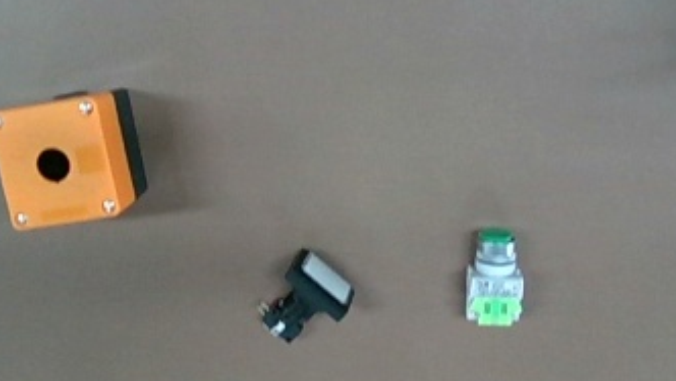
Operator: Give an estimate of the overall length of the green-capped switch at (493, 280).
Robot: 6.7 cm
Operator: Would you say the green-capped switch at (493, 280) is wider than 2 cm?
Robot: yes
Operator: Give me the range from the camera to the small black switch at (304, 296).
Robot: 54.2 cm
Operator: How distant is the small black switch at (304, 296) from the green-capped switch at (493, 280)?
Robot: 13.2 cm
